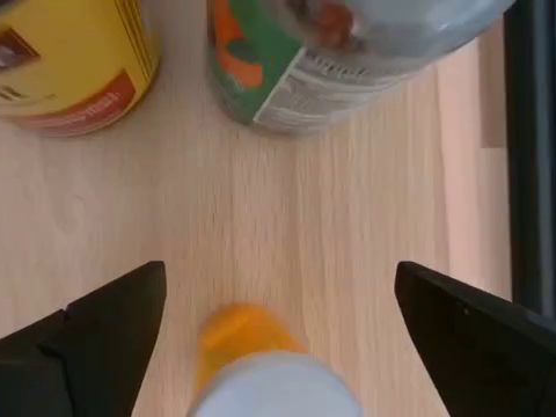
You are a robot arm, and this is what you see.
[INFO] measured depth of the surface at (134, 162): 14.2 cm
[INFO] the small orange bottle near (258, 365) depth: 8.7 cm
[INFO] the small orange bottle near (258, 365)–the surface at (532, 146) distance: 20.2 cm
